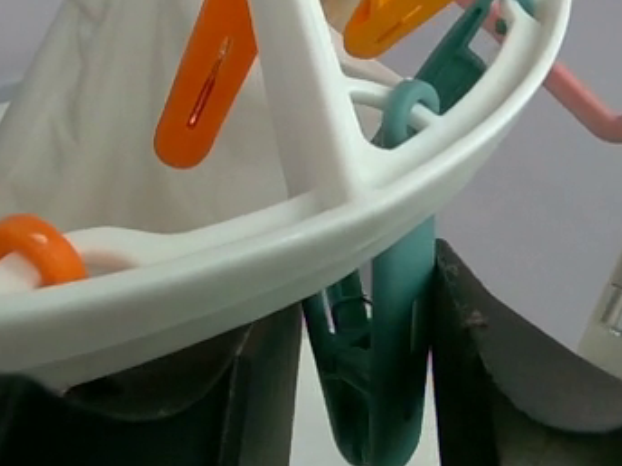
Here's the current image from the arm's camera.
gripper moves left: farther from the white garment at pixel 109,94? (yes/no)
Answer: No
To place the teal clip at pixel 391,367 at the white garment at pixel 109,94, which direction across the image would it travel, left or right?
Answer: left
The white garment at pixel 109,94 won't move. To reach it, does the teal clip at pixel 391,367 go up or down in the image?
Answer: up
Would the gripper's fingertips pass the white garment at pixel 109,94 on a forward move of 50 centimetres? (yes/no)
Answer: Yes
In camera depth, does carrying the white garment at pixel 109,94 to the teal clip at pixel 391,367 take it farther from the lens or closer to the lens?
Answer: closer
